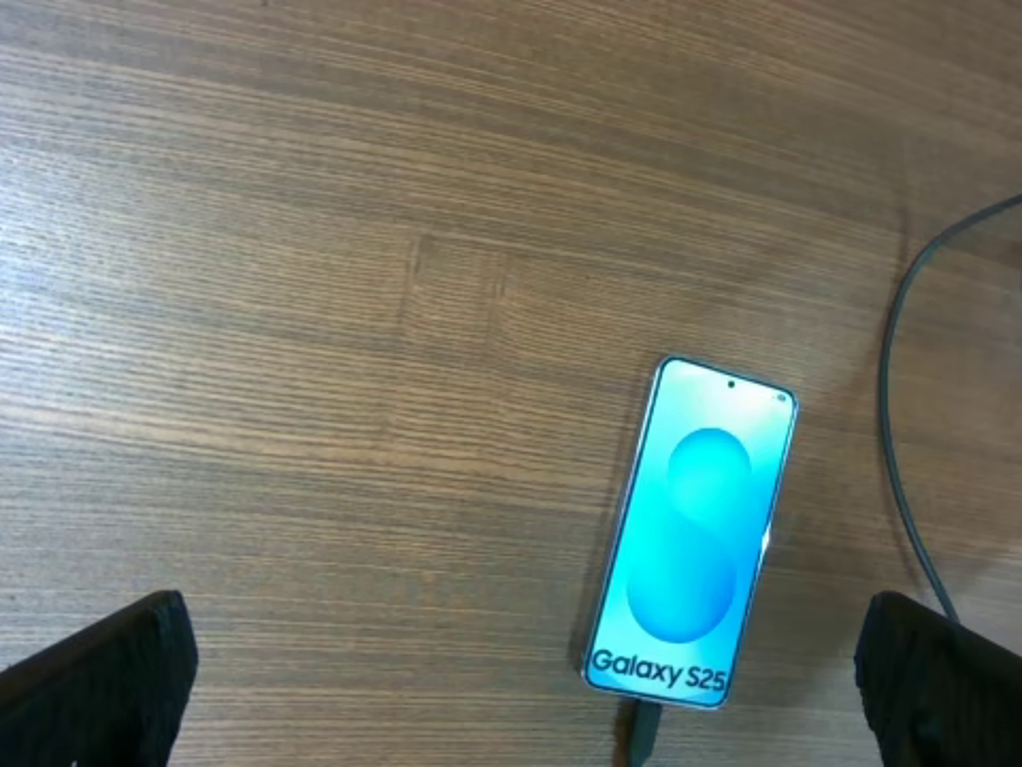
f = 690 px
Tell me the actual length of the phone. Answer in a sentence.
Tip to tip, the phone measures about 14.5 cm.
